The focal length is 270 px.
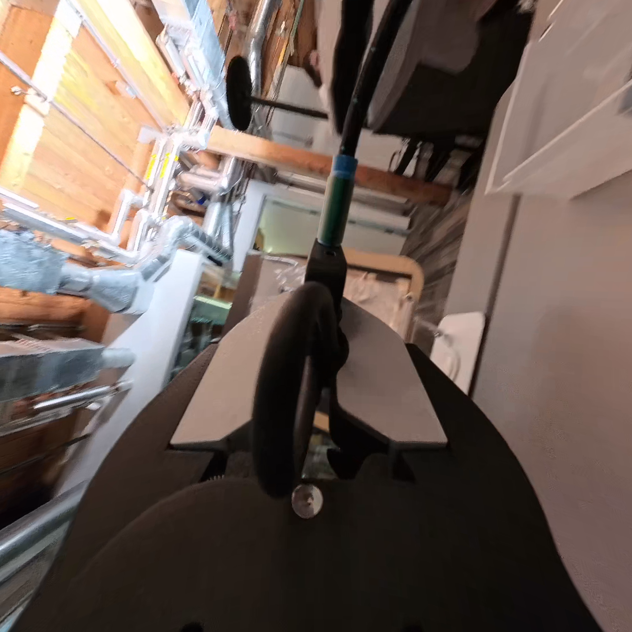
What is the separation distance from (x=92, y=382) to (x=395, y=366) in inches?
143.24

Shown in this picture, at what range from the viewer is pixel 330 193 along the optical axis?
0.331ft

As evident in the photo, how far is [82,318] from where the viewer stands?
2.827 m

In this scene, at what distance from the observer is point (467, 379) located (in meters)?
0.453

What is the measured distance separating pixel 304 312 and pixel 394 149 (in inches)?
196.99

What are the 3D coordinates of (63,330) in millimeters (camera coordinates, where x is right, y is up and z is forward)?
(-2503, -148, 2623)

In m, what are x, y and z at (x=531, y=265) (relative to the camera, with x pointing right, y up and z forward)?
(0.315, 0.073, 0.388)

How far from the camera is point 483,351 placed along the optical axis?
444mm

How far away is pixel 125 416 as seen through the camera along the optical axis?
9.005 ft

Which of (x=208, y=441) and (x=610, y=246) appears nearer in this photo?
(x=208, y=441)

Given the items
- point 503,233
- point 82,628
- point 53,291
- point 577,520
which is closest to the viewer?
point 82,628

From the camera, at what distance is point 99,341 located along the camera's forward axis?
2835mm

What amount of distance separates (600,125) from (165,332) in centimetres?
316.9

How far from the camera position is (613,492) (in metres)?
0.221

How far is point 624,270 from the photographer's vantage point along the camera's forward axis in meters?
0.261

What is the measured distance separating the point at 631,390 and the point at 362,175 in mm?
3094

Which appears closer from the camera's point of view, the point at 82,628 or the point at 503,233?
the point at 82,628
